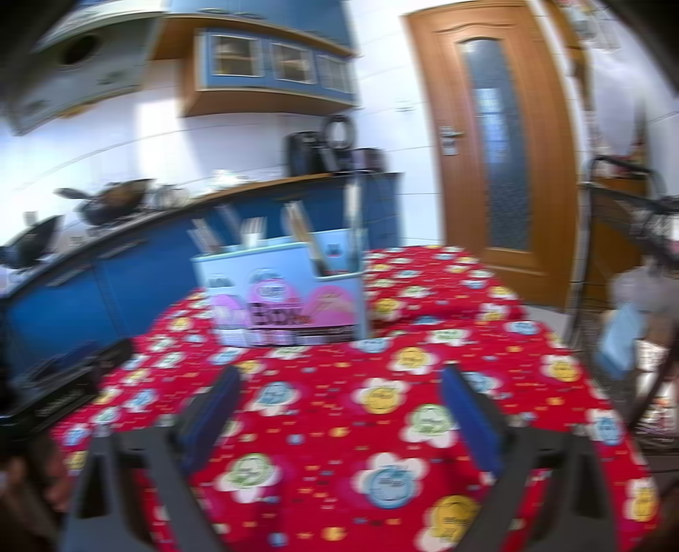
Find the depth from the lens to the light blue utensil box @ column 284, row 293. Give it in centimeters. 25.4cm
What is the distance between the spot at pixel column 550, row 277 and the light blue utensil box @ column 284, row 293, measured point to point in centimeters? 151.8cm
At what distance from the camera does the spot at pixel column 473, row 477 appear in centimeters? 10.5cm
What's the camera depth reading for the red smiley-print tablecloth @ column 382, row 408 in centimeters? 17.3cm
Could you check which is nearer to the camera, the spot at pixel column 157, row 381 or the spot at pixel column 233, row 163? The spot at pixel column 157, row 381
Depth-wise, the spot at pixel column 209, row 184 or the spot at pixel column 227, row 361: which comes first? The spot at pixel column 227, row 361
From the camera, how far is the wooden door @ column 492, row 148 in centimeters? 106.5cm
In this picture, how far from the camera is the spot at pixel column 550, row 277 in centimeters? 111.9cm
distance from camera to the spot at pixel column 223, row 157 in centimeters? 116.4cm
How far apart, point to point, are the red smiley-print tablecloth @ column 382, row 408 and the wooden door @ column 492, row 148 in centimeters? 147.5cm
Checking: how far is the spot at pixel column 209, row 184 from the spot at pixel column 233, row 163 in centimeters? 19.3cm
